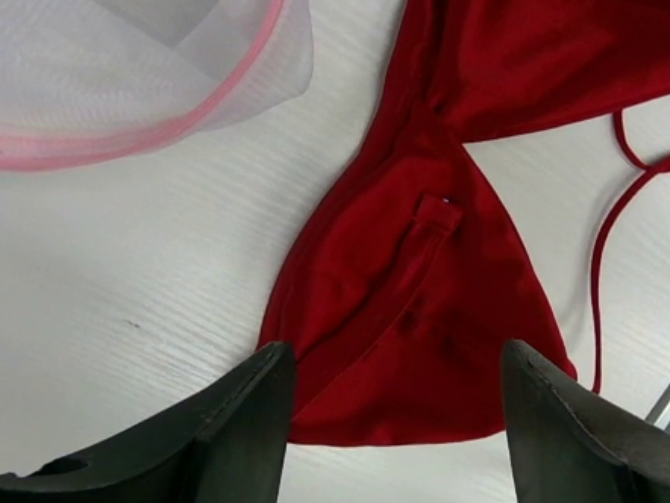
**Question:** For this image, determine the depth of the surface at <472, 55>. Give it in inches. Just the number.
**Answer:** 9

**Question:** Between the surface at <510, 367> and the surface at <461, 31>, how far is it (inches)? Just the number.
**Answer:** 6

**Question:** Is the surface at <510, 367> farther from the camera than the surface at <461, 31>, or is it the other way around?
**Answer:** surface at <461, 31>

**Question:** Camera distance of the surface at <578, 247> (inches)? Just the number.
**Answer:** 11

